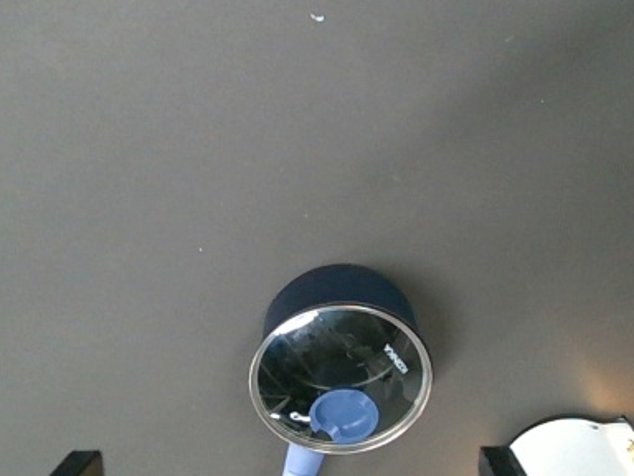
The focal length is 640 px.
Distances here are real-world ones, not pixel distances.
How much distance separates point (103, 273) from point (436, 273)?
1.090 feet

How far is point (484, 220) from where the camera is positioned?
616mm

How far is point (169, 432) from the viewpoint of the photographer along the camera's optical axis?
72.5cm

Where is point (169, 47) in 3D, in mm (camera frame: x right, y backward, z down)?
(-125, -547, -162)

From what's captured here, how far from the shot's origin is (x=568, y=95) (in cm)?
56.4

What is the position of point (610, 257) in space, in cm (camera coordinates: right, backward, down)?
(29.5, -63.3, 1.9)

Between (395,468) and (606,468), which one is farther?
(395,468)

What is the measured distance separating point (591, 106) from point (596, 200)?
9.4cm

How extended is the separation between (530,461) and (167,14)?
1.925ft

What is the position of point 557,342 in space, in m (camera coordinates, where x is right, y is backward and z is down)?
(0.258, -0.676, 0.112)

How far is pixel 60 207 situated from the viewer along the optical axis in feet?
1.998

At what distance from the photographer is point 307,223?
61.7cm

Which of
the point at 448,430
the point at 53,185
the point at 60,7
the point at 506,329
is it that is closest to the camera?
the point at 60,7

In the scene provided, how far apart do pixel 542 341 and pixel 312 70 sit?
373 mm

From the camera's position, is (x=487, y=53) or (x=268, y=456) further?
(x=268, y=456)

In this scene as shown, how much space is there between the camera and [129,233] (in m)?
0.621

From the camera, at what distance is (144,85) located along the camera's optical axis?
0.560 metres

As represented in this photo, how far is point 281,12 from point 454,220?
0.249 m

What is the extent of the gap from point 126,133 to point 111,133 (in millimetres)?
13

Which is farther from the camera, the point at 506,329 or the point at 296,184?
the point at 506,329

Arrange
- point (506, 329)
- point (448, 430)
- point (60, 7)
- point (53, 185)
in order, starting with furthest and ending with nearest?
point (448, 430) → point (506, 329) → point (53, 185) → point (60, 7)

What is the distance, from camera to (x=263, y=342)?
1.885ft

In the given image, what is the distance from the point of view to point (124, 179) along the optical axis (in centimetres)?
59.8
